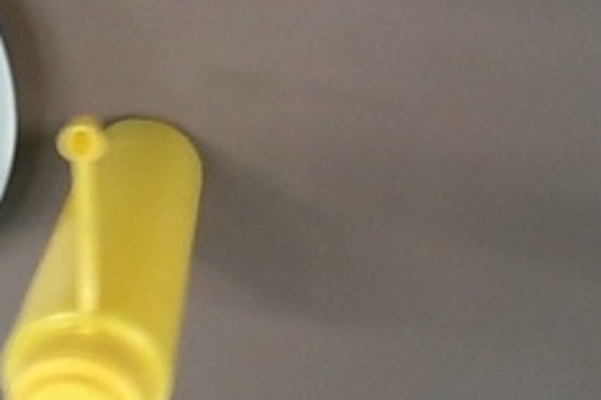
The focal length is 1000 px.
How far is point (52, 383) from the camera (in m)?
0.266
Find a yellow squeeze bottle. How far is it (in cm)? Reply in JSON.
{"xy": [88, 362], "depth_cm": 26.2}
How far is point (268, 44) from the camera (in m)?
0.386
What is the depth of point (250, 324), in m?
0.439
